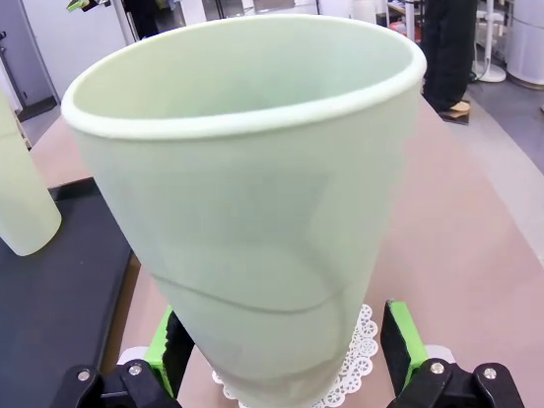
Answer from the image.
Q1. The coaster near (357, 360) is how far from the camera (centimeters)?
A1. roughly 17.4 cm

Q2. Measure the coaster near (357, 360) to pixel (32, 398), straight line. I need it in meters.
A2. roughly 0.210 m

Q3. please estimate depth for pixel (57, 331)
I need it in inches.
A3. roughly 8.4 in

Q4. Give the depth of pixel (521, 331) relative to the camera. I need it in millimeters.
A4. roughly 160 mm

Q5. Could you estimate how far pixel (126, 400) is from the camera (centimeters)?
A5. roughly 8.9 cm

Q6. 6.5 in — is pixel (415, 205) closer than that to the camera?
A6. no

